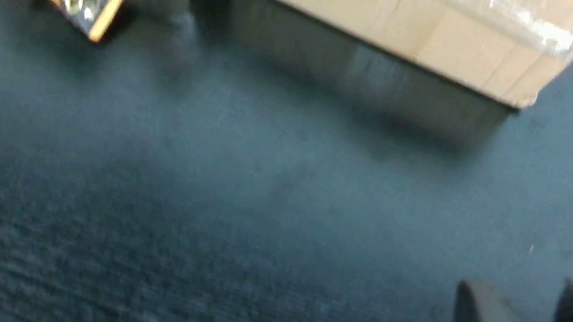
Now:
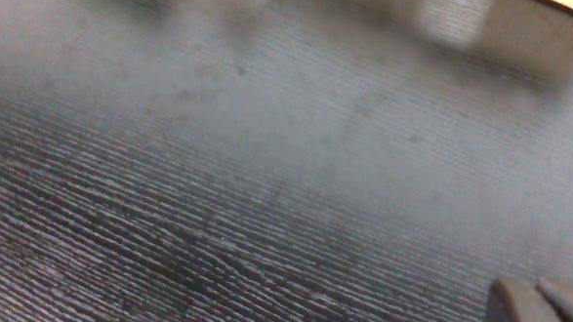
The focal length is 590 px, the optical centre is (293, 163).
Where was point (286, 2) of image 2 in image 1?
[213, 76]
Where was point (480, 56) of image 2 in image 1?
[395, 132]
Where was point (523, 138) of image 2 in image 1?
[432, 210]
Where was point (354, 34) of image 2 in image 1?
[278, 109]
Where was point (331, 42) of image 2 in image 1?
[256, 116]
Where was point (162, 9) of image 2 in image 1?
[90, 80]
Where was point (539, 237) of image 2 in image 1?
[445, 306]
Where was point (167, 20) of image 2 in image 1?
[94, 91]
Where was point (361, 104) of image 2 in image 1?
[284, 178]
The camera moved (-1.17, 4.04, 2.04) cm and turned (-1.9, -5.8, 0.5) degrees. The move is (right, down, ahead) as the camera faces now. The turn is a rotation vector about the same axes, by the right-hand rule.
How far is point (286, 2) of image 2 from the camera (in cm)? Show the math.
In image 1: (213, 76)
Lens distortion: small
Corrected for the turn = (213, 76) rotated by (1.9, 5.8, -0.5) degrees = (272, 57)
Shift in y = 57 - 2 = 55 px
Pixels from centre = 57 - 163 = -106 px
Depth = (focal length × move down - pixels from centre × move ahead) / shift = (590 × 4.04 - (-106) × 2.04) / 55 = (2383.6 - (-216.24)) / 55 = 2599.84 / 55 = 47.3 cm
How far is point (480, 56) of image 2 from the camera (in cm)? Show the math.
In image 1: (395, 132)
Lens distortion: small
Corrected for the turn = (395, 132) rotated by (1.9, 5.8, -0.5) degrees = (458, 110)
Shift in y = 110 - 56 = 54 px
Pixels from centre = 110 - 163 = -53 px
Depth = (focal length × move down - pixels from centre × move ahead) / shift = (590 × 4.04 - (-53) × 2.04) / 54 = (2383.6 - (-108.12)) / 54 = 2491.72 / 54 = 46.1 cm
